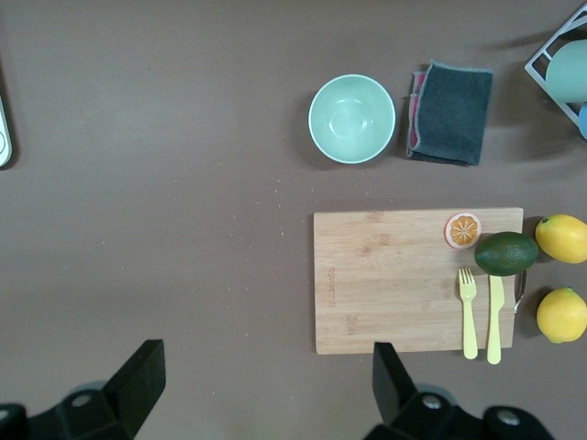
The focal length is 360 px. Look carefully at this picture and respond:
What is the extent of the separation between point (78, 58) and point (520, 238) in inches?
27.46

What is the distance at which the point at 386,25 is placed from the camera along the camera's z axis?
0.517m

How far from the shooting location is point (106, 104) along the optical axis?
21.04 inches

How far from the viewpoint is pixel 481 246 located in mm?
527

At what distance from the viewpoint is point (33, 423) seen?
0.103m

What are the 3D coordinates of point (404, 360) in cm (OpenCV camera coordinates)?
(18.4, 23.7, 60.0)

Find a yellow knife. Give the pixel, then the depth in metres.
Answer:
[496, 317], 0.573 metres

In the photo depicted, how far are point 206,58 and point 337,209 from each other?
300mm

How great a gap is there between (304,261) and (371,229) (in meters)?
0.118

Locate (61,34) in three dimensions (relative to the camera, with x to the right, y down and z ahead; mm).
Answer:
(-345, -276, 519)

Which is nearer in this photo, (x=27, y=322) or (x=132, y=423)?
(x=132, y=423)

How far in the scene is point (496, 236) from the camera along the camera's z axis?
516 millimetres

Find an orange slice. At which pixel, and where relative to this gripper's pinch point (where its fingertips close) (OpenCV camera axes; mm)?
[464, 229], offset (273, -47, 384)

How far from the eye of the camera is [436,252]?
557mm

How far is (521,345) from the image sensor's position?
59.7 centimetres

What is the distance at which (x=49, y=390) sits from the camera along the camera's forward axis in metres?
0.611

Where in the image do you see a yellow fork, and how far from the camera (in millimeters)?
[468,312], 571 millimeters

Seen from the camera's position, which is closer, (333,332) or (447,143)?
(447,143)

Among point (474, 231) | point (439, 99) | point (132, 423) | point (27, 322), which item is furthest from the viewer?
point (27, 322)

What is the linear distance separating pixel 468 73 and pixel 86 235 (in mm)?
635
